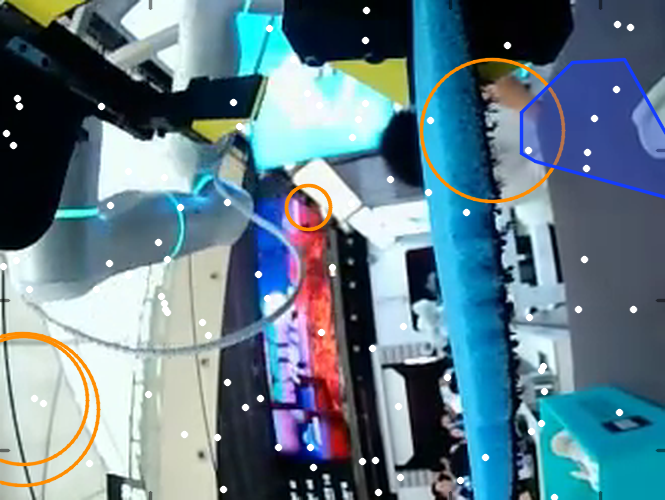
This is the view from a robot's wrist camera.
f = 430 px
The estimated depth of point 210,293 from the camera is 5.9 metres.
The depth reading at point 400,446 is 6.2 metres.
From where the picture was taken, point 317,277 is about 7.0 metres away.
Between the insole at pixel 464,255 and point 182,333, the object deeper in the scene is point 182,333.
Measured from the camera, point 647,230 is 0.4 metres away.
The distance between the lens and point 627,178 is 0.5 metres.
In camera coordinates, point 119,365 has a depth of 5.1 metres.
